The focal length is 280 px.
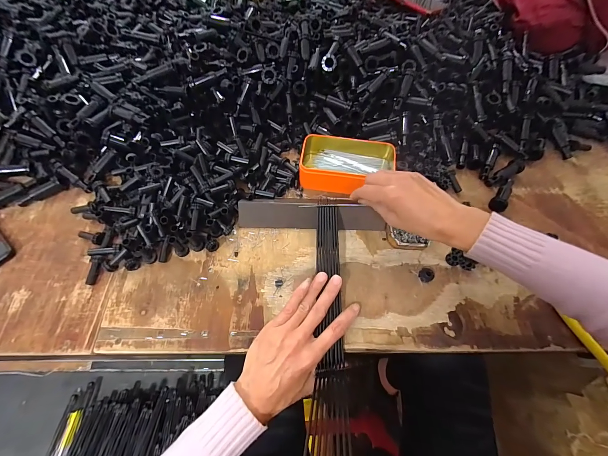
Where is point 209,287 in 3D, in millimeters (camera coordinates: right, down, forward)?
(-128, 81, 375)

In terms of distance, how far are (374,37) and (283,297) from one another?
475 millimetres

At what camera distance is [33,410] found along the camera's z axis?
2.962ft

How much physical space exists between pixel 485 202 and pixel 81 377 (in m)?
1.292

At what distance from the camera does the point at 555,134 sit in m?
0.478

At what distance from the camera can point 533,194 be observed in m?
0.444

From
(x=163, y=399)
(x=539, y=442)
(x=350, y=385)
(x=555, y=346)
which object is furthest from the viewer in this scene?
(x=350, y=385)

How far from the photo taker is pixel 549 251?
0.914 ft

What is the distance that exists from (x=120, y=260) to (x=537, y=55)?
0.795 metres

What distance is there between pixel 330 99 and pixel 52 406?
126.2 centimetres

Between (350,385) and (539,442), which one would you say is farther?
(350,385)

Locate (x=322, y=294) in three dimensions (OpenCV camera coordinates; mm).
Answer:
(24, 84, 351)

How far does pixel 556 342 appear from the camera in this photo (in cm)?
34.5

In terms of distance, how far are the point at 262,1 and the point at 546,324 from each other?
32.08 inches

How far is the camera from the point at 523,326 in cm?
35.3

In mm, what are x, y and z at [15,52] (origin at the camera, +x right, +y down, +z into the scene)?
(-495, -302, 476)

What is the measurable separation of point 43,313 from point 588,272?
0.612 m

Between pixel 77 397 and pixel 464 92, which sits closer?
pixel 464 92

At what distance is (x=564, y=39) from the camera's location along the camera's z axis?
0.509 m

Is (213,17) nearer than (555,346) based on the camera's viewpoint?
No

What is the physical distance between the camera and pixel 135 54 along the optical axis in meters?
0.492

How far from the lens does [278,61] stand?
0.482 m

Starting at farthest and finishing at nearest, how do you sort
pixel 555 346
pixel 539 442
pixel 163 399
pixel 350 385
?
pixel 350 385 → pixel 163 399 → pixel 539 442 → pixel 555 346
